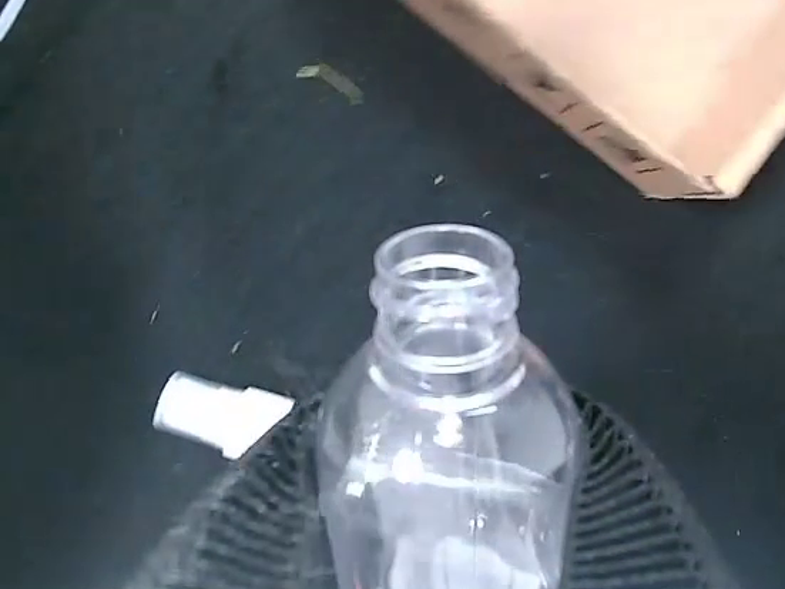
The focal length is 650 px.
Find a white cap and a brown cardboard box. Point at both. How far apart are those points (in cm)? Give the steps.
White cap: pixel (225, 418), depth ≈ 23.6 cm
Brown cardboard box: pixel (681, 87), depth ≈ 22.8 cm
Gap in the image plane ≈ 20.1 cm
Depth gap = 23.6 − 22.8 = 0.8 cm
Distance = √(gap in the image plane² + depth gap²) = √(20.1² + 0.8²) = 20.1 cm
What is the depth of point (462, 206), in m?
0.229
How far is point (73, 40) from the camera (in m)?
0.213
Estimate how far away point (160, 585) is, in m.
0.082
